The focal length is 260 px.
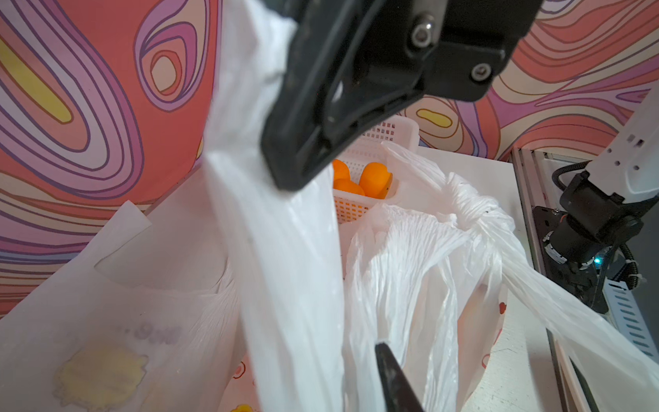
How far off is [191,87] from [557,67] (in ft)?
2.564

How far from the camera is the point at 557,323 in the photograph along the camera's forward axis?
0.149 meters

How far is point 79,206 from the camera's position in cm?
46.0

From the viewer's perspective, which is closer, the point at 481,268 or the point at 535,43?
the point at 481,268

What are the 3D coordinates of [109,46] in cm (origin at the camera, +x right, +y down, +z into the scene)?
(-36.5, -24.9, 45.8)

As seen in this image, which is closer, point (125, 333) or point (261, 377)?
point (261, 377)

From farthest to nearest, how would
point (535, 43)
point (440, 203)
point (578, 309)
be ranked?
point (535, 43) > point (440, 203) > point (578, 309)

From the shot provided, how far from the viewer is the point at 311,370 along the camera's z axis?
0.063 metres

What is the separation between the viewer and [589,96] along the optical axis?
524 millimetres

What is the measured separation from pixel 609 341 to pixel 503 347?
24.7cm

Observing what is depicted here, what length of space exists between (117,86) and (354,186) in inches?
17.62

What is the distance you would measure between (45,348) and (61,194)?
0.214 meters

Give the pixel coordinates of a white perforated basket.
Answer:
(386,133)

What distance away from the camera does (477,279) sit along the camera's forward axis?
200 millimetres

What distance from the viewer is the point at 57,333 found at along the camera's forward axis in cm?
37.3

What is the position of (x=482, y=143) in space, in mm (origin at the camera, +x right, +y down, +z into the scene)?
(398, -152, 663)

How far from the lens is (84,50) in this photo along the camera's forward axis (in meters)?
0.431

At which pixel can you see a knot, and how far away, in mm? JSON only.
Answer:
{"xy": [479, 217], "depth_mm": 212}

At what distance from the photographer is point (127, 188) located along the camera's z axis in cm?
52.7
